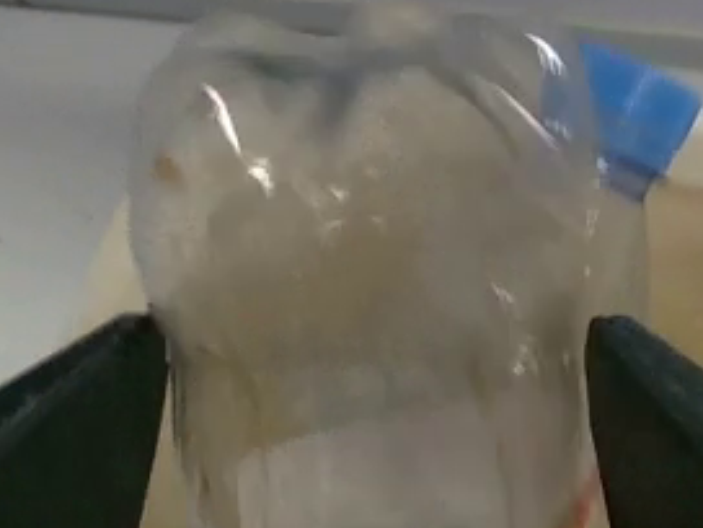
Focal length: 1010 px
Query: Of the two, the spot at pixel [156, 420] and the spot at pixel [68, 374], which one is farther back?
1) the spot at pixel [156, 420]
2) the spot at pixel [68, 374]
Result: 1) the spot at pixel [156, 420]
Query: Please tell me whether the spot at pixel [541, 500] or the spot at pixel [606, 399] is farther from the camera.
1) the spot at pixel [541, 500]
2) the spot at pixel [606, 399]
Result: 1) the spot at pixel [541, 500]
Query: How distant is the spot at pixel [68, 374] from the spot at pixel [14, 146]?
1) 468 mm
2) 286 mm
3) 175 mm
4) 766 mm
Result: 1) 468 mm
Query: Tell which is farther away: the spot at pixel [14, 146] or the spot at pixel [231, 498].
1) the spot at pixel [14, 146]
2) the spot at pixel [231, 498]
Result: 1) the spot at pixel [14, 146]
